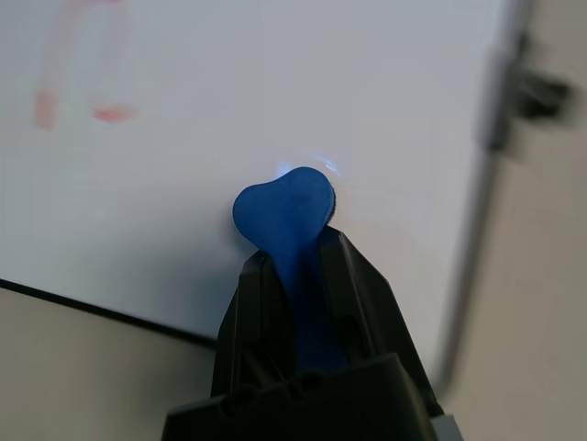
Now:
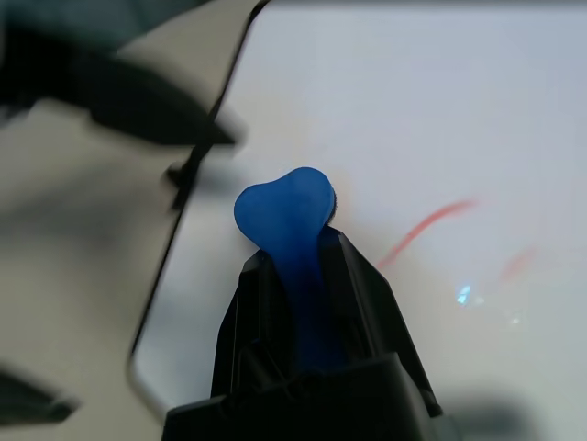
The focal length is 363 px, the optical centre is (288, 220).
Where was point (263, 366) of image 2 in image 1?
on the gripper
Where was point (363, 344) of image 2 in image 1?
on the gripper
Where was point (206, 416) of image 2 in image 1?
on the gripper
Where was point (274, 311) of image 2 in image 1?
on the gripper
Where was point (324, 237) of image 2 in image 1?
on the gripper
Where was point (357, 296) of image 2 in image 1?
on the gripper
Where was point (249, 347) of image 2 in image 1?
on the gripper
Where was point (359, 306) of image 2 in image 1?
on the gripper
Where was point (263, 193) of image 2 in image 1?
moved
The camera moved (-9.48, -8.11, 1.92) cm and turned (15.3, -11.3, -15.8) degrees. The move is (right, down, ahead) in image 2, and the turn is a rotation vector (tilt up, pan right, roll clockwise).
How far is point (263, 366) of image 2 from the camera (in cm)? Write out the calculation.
Same point in image 1: it moves with the camera, so can't triangulate
Estimated depth ≈ 8.3 cm
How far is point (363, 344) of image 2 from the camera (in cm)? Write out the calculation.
Same point in image 1: it moves with the camera, so can't triangulate
Estimated depth ≈ 7.8 cm
